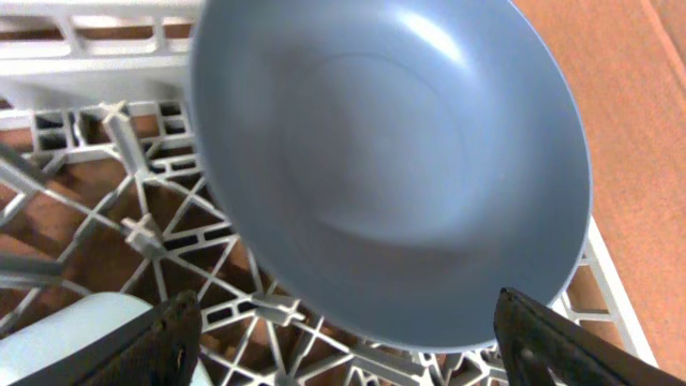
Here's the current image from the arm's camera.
The distance from the gripper fingertips to the wide blue plate-bowl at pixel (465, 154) is what, in m? A rough figure will do.
0.17 metres.

